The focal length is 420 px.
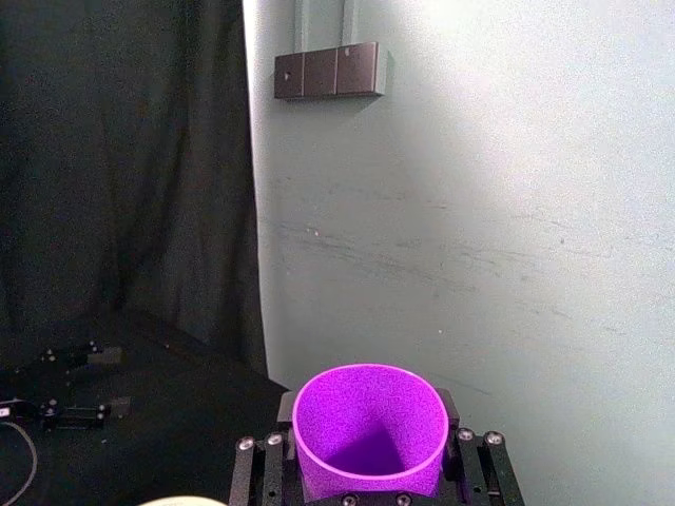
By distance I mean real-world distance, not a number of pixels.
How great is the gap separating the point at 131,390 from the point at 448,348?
54.6 centimetres

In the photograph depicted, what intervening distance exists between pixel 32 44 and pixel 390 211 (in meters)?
0.702

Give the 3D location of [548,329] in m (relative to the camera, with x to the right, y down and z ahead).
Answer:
(0.343, 0.123, 0.669)

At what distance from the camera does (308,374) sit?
3.406 feet

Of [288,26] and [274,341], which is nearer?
[288,26]

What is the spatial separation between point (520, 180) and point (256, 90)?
650 mm

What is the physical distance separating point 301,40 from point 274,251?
0.482 m

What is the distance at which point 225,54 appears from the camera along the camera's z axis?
90.7cm

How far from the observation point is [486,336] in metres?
0.736

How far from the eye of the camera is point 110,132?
2.694ft

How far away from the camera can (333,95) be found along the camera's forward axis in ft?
2.732

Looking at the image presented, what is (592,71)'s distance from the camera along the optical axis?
0.581 metres

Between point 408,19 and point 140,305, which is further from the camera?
point 140,305

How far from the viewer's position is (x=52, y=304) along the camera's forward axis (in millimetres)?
812

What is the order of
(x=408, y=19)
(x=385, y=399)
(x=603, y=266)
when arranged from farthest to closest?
1. (x=408, y=19)
2. (x=603, y=266)
3. (x=385, y=399)

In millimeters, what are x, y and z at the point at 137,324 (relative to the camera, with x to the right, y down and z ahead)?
(-401, 142, 832)

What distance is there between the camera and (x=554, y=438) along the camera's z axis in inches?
27.23

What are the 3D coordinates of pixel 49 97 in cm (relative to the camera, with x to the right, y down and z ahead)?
(-52.2, -28.4, 74.6)

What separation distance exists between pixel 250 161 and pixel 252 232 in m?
0.160

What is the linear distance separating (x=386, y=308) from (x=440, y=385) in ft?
0.598

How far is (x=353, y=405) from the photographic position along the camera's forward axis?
162 mm

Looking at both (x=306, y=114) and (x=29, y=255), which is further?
(x=306, y=114)

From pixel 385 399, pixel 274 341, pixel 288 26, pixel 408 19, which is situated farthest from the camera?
pixel 274 341
